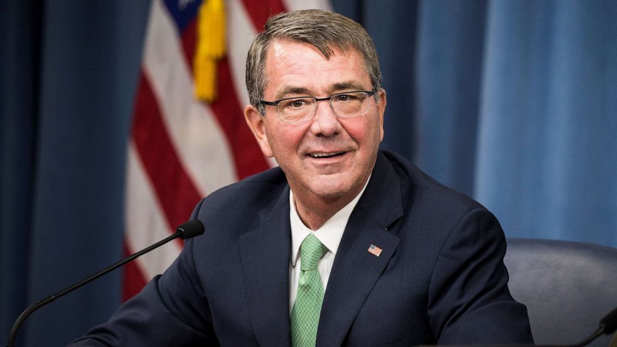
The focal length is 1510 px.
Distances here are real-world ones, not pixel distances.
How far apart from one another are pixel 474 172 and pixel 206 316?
6.17ft

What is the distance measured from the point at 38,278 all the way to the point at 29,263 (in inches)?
10.3

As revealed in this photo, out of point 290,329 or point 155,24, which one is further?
point 155,24

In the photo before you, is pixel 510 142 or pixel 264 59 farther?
pixel 510 142

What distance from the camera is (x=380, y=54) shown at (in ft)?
19.1

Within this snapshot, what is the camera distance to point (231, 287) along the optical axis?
3.84 metres

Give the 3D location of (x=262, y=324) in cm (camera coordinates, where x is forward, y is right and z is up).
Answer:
(364, -11, -36)

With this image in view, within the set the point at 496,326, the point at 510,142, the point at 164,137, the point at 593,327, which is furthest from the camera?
the point at 164,137

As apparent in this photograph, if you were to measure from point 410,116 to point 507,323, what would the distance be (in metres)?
2.76

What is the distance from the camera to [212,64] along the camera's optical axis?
6.04m

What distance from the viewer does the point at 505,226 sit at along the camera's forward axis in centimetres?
538

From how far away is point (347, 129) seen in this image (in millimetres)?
3590

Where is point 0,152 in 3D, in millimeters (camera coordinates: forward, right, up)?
(7164, -1464, 99)

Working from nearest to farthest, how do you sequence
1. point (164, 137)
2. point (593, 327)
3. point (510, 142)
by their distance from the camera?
point (593, 327), point (510, 142), point (164, 137)

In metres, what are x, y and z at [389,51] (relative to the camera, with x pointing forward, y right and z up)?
(5.84, 0.31, 0.47)

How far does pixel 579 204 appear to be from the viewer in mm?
5148

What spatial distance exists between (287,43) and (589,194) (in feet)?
5.88

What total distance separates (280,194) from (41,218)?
114 inches

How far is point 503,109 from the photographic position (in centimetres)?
530

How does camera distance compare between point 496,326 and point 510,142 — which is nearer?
point 496,326

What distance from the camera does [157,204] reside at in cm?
646

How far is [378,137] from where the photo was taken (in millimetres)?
3764

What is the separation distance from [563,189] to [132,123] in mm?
2090
